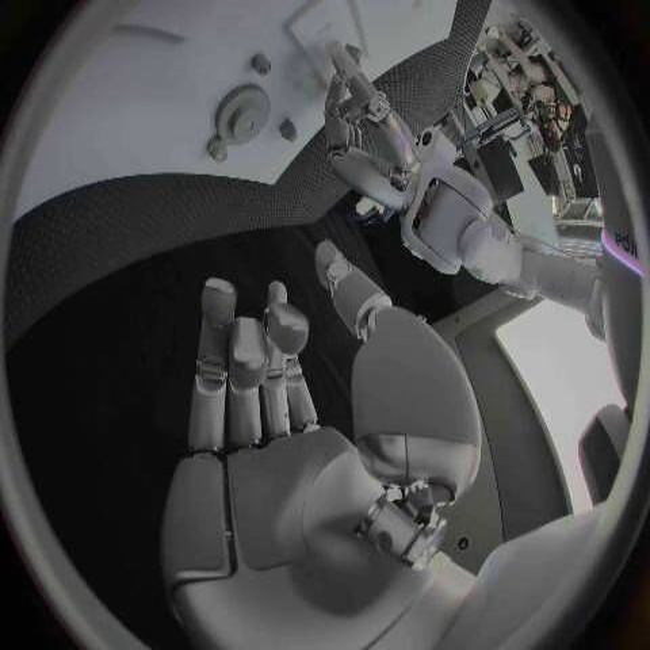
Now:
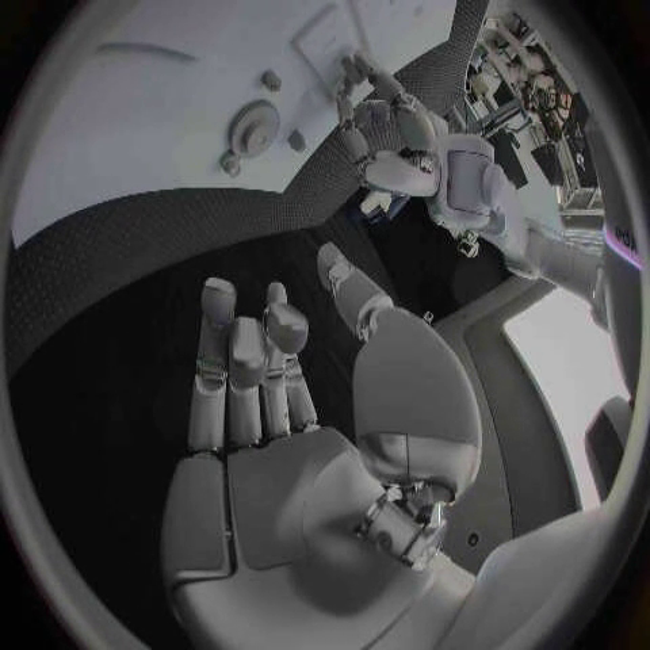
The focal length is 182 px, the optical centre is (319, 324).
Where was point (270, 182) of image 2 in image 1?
[260, 171]
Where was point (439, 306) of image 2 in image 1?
[435, 307]
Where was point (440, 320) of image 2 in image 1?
[435, 322]
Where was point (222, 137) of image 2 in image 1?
[209, 120]
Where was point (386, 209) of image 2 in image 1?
[381, 211]
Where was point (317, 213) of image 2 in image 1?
[311, 209]
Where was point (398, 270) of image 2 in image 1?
[393, 272]
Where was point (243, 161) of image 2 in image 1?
[230, 147]
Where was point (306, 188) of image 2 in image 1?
[299, 182]
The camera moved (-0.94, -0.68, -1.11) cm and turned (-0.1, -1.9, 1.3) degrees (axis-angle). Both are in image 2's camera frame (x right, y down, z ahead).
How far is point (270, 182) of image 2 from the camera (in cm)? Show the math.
Match in image 1: (260, 171)
Lens distortion: too large to triangulate
Depth: about 26.6 cm
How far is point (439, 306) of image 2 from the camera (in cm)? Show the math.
Match in image 1: (435, 307)
Lens distortion: too large to triangulate
Depth: about 232.7 cm
